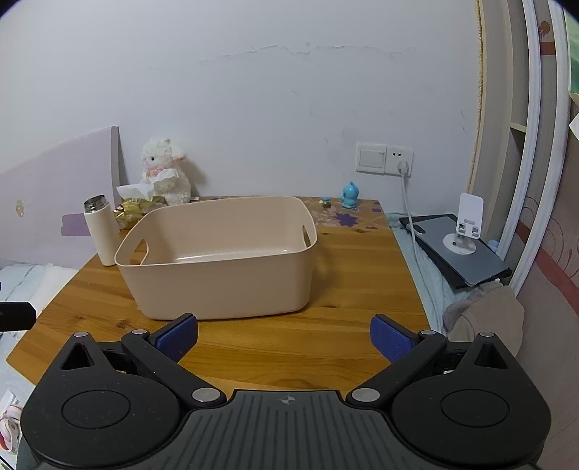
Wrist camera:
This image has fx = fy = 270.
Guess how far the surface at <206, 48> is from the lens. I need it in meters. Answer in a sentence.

The estimated depth of the surface at <206, 48> from the camera is 0.59 meters.

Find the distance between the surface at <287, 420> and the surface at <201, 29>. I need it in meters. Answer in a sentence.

The vector from the surface at <287, 420> to the surface at <201, 29> has a length of 0.88 meters.

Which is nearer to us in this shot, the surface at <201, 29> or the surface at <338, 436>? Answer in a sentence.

Of the surface at <201, 29> and the surface at <338, 436>, the lower depth value goes to the surface at <338, 436>.

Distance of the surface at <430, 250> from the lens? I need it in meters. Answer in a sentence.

The picture puts the surface at <430, 250> at a depth of 0.63 meters.

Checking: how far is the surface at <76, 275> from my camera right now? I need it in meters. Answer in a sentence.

The surface at <76, 275> is at a depth of 0.49 meters.

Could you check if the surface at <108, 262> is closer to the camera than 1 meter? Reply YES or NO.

YES

